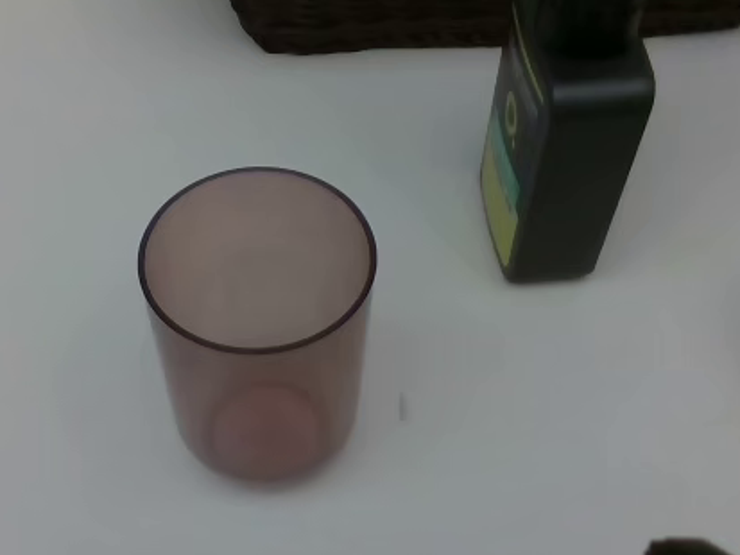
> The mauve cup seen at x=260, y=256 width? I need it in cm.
6.8 cm.
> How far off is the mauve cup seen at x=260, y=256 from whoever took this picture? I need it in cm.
36.3 cm.
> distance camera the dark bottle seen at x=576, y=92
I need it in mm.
357 mm.
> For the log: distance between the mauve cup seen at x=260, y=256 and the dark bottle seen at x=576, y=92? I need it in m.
0.116 m.
